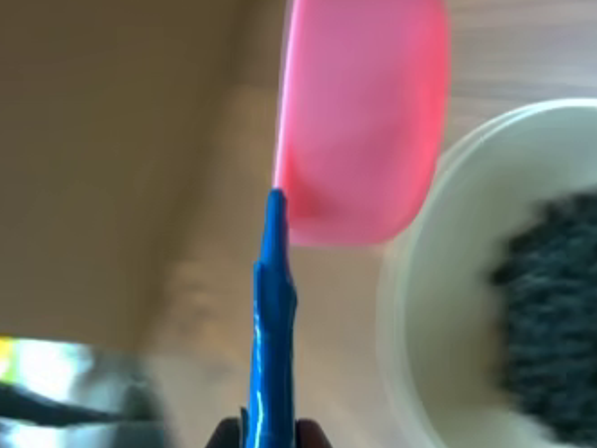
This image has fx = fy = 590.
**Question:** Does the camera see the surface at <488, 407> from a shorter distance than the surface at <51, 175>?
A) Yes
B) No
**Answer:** A) Yes

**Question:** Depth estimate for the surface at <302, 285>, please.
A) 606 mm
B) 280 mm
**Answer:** A) 606 mm

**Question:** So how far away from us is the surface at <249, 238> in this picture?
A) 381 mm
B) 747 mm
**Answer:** B) 747 mm

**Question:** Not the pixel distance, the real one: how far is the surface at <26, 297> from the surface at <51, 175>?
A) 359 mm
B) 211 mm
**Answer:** B) 211 mm

